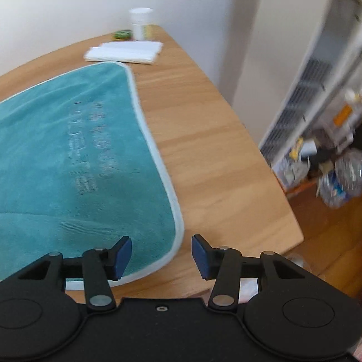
Please report the distance between the lens and the small white jar near (141, 22). Answer: 0.276 metres.
Depth check: which is nearer the camera, the spot at pixel (305, 184) or the folded white cloth near (124, 52)? Answer: The folded white cloth near (124, 52).
How far is the spot at pixel (248, 234) from where the picture was taken? Answer: 0.180 metres.
Range to the spot at pixel (97, 112)? Answer: 0.228 metres.
Depth-wise, which is further back, the spot at pixel (309, 216) or the spot at pixel (50, 173)? Answer: The spot at pixel (309, 216).
